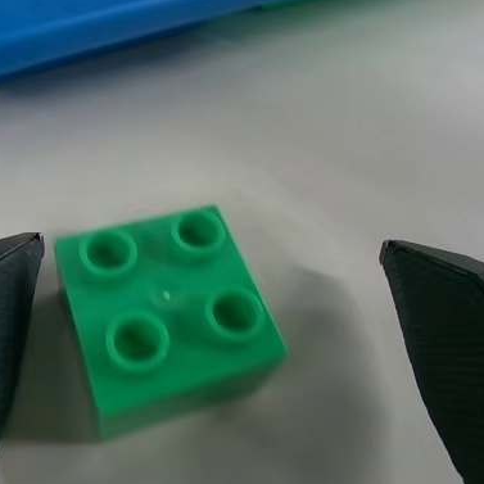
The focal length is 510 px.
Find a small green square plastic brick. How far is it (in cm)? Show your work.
Position in the image: (177, 334)
Endpoints: (150, 220), (196, 407)
Span in pixels = √((196 - 150)² + (407 - 220)²) = 193 px
Actual span ≈ 3.4 cm
Depth = focal length × actual span / span in pixels = 510 × 3.4 / 193 = 9.0 cm
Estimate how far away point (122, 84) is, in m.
0.14
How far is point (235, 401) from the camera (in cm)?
9.2
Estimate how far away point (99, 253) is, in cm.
9.2
